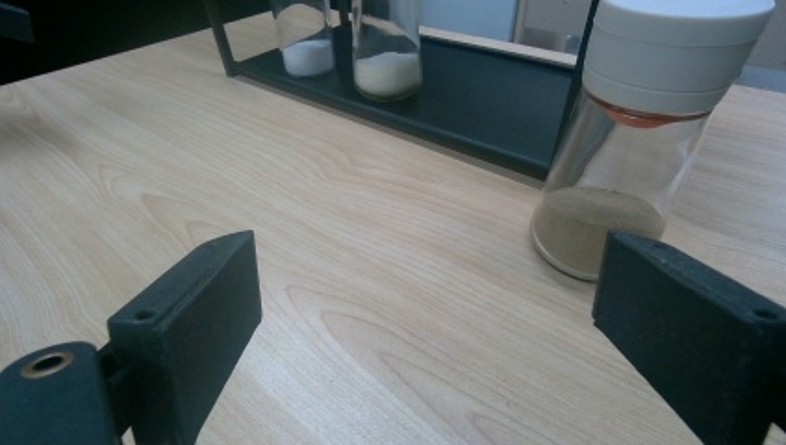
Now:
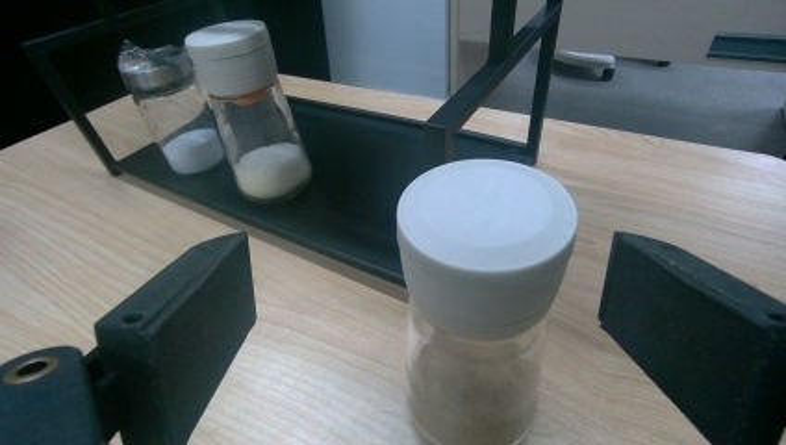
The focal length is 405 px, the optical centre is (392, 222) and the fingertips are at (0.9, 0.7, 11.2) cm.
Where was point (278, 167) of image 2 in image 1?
[398, 66]
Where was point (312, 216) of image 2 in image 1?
[424, 113]
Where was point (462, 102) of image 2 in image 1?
out of view
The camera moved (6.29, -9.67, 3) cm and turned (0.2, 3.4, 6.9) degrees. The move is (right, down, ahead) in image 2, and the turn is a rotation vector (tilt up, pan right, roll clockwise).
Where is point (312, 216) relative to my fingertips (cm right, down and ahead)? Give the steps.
In image 1: (424, 113)
Lens distortion: small
Without the rotation = (424, 113) rotated by (-0.2, -3.4, -6.9) degrees = (387, 113)
Shift in y = 113 - 216 = -103 px
Pixels from centre = 113 - 222 = -109 px
Depth = (focal length * move down - pixels from centre * move ahead) / shift = (405 * (-9.67) - (-109) * 3) / (-103) = (-3916.35 - (-327)) / (-103) = -3589.35 / (-103) = 34.8 cm
Right of the camera = (x - centre x) * depth / focal length = (312 - 392) * 34.8 / 405 = -6.9 cm
Down from the camera = (y - centre y) * depth / focal length = (216 - 222) * 34.8 / 405 = -0.5 cm
From the fingertips = (right, down, depth) - fingertips = (-6.9, -0.5, 34.8) - (0.9, 0.7, 11.2) = (-7.8, -1.2, 23.6) cm
Between the fingers? no
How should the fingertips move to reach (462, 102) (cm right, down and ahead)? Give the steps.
In image 1: out of view, so can't triangulate
Depth by eye ~ 18.1 cm
Right of the camera = (x - centre x) * depth / focal length = (462 - 392) * 18.1 / 405 = 3.1 cm
Down from the camera = (y - centre y) * depth / focal length = (102 - 222) * 18.1 / 405 = -5.4 cm
From the fingertips = (right, down, depth) - fingertips = (3.1, -5.4, 18.1) - (0.9, 0.7, 11.2) = (2.2, -6.1, 6.9) cm
Between the fingers? no
